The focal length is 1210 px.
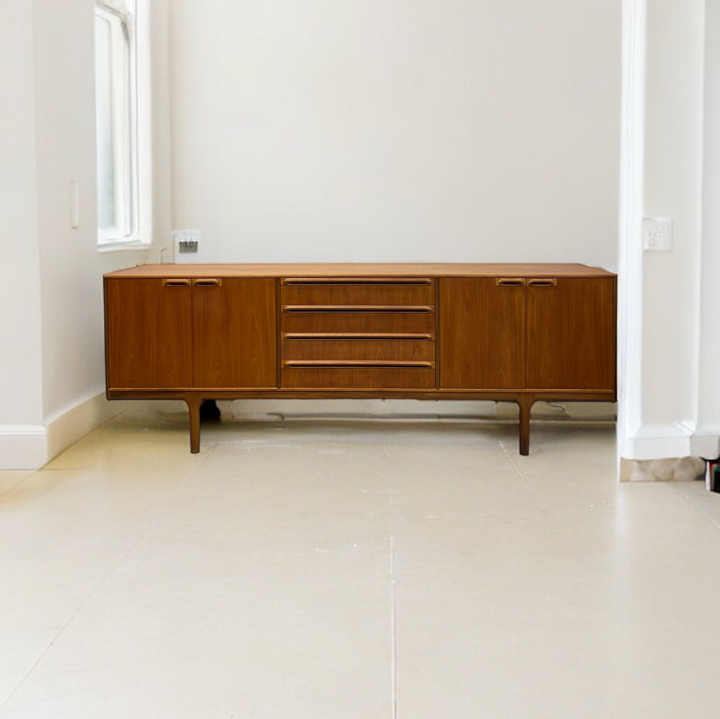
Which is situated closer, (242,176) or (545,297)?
(545,297)

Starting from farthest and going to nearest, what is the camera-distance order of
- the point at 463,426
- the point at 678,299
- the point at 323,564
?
the point at 463,426 > the point at 678,299 > the point at 323,564

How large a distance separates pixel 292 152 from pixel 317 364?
133cm

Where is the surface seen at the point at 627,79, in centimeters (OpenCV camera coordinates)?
(94, -98, 423)

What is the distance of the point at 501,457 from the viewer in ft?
15.8

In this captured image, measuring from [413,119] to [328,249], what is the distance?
2.38ft

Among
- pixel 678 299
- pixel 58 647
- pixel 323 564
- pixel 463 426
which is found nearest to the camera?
pixel 58 647

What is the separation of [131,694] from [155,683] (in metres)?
0.07

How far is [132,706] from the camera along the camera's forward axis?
2326 mm

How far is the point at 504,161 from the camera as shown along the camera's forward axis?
18.5 ft

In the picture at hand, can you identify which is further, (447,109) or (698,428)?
(447,109)

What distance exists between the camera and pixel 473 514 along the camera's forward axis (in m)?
3.85

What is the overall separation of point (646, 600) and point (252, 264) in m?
2.98

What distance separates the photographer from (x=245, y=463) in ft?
15.3

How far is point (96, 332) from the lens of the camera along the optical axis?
534cm

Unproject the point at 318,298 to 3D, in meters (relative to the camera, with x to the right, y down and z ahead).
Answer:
(-0.17, -0.25, 4.83)

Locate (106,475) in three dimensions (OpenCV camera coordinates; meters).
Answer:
(-0.93, 0.43, 4.44)

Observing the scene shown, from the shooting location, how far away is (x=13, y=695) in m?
2.39

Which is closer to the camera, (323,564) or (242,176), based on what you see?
(323,564)

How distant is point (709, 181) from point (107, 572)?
2443 mm

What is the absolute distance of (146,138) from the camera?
5711mm

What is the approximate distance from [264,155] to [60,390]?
1599 mm

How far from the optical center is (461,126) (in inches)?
222
